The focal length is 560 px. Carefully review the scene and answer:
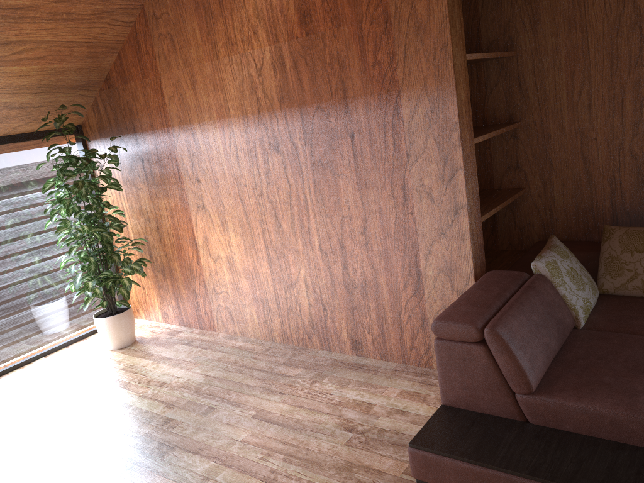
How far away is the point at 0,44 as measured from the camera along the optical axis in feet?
9.94

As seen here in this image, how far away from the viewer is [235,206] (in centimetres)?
345

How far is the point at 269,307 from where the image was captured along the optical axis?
11.6ft

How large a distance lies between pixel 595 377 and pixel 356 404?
3.67ft

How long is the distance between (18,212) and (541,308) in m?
3.45

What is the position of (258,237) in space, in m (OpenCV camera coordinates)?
(-0.44, -0.04, 3.41)

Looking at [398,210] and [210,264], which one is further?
[210,264]

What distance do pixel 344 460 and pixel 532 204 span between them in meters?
1.83

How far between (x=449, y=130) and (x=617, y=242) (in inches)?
40.5

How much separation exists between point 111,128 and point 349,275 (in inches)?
84.0

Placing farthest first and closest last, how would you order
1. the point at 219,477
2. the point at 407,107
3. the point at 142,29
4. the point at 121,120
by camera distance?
1. the point at 121,120
2. the point at 142,29
3. the point at 407,107
4. the point at 219,477

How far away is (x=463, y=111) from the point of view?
249 cm

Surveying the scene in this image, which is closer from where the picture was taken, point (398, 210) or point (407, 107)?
point (407, 107)

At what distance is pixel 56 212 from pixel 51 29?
113 centimetres

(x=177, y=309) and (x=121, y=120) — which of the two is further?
(x=177, y=309)

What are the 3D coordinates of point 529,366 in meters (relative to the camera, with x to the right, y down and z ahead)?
(0.72, 0.44, 2.02)

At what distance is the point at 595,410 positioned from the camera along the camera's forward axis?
1.89m

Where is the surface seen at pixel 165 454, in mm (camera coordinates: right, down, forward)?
(-757, 959, 2551)

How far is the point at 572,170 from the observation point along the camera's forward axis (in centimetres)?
304

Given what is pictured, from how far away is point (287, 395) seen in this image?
2899mm

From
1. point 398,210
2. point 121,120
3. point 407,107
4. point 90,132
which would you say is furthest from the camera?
point 90,132

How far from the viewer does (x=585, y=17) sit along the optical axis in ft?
9.17

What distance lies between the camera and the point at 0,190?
3771 mm
